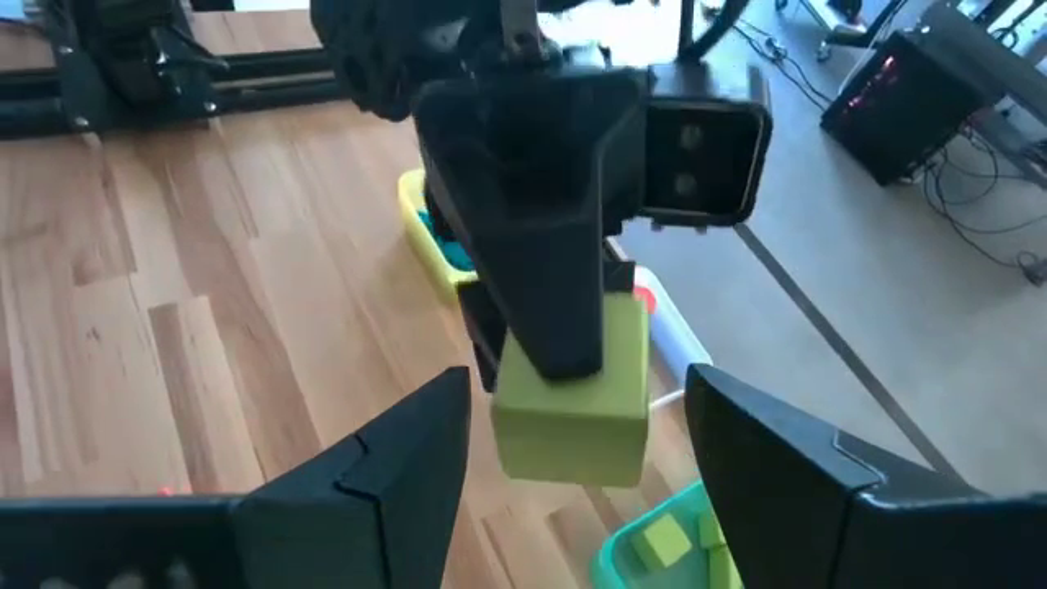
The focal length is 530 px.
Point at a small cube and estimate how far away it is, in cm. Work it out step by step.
Position in the image: (660, 542)
Edges: (640, 559), (683, 528)
Span in pixels = sqrt((683 - 640)^2 + (559 - 528)^2) = 53 px
Real span ≈ 4.2 cm
Distance from the camera = focal length * real span / span in pixels = 530 * 4.2 / 53 = 42.0 cm
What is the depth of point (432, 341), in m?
0.490
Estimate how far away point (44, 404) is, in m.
0.378
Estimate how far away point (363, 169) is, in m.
0.578
